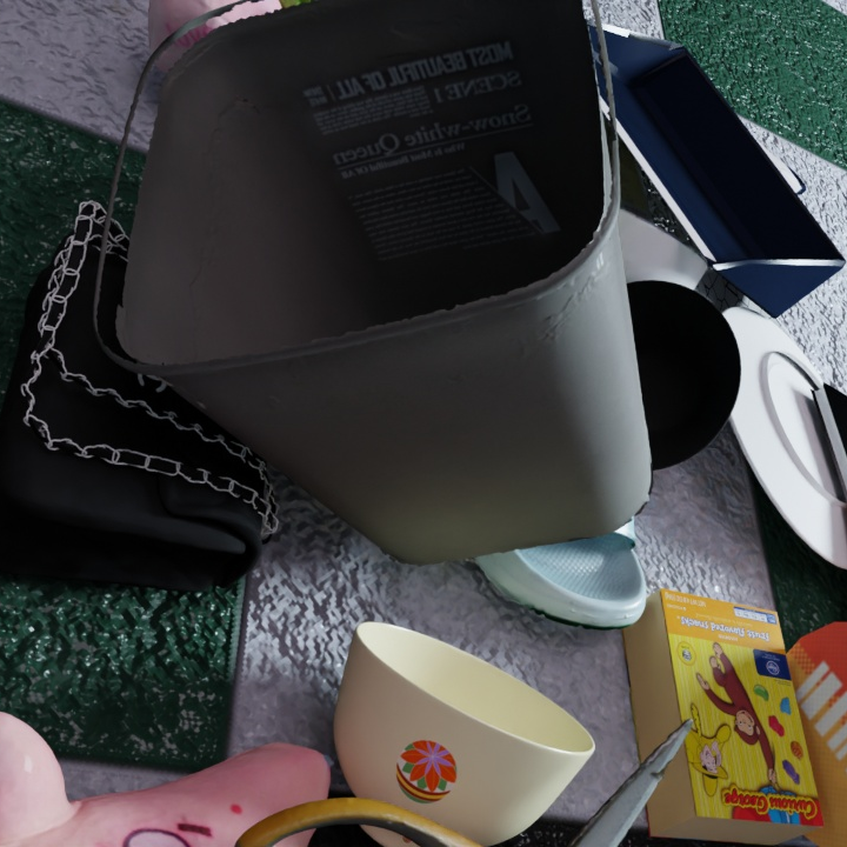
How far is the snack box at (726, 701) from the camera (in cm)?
60.9
